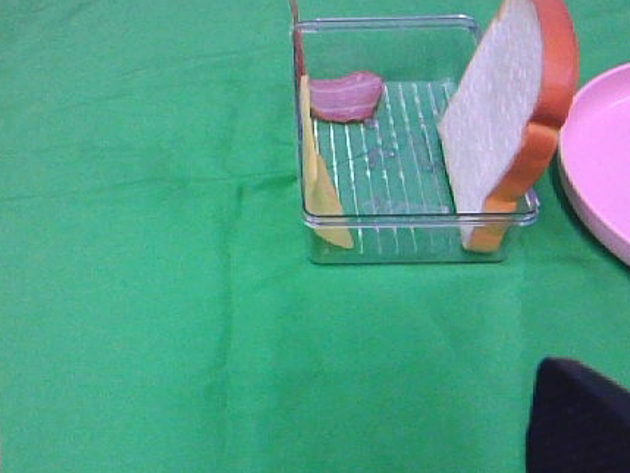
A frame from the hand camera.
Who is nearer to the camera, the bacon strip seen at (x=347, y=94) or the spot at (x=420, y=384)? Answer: Going with the spot at (x=420, y=384).
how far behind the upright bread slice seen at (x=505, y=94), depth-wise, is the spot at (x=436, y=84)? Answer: Approximately 14.6 cm.
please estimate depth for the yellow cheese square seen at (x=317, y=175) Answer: That's 42.3 cm.
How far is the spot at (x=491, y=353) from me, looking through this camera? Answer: Roughly 41.3 cm.
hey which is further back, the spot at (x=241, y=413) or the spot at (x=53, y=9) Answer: The spot at (x=53, y=9), by depth.
